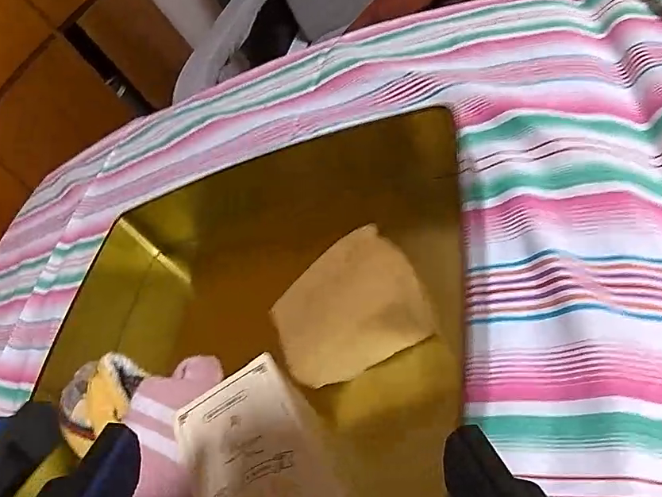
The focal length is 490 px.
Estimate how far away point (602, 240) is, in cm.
19.2
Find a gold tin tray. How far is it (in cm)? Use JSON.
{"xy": [151, 267], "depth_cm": 38.6}
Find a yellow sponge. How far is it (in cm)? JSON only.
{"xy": [357, 298], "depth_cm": 22.1}
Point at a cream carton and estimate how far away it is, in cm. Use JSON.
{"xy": [278, 489], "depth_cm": 15.4}
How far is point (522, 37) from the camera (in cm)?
30.1
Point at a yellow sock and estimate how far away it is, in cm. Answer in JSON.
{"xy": [107, 386], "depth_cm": 24.9}
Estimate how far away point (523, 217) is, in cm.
22.1
